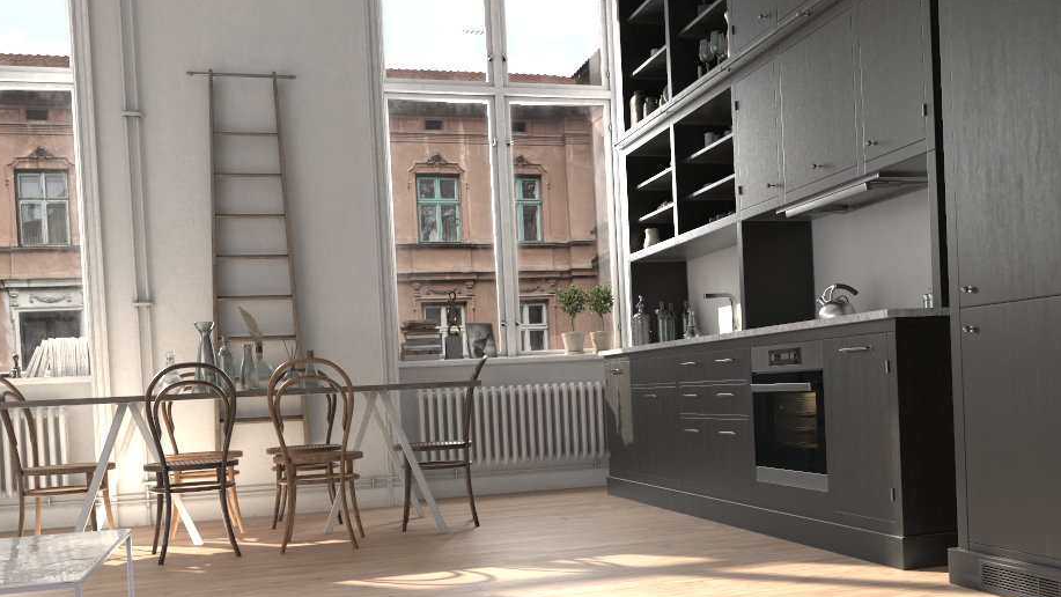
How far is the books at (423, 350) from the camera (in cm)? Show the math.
Endpoints: (401, 350), (440, 350)
True span ≈ 27.3 cm
Span in pixels = 440 - 401 = 39 px
Focal length ≈ 1030 px
Depth = focal length · true span / span in pixels = 1030 · 27.3 / 39 = 721.0 cm
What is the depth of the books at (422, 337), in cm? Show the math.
Endpoints: (404, 337), (439, 337)
True span ≈ 24.9 cm
Span in pixels = 439 - 404 = 35 px
Depth = focal length · true span / span in pixels = 1030 · 24.9 / 35 = 732.8 cm
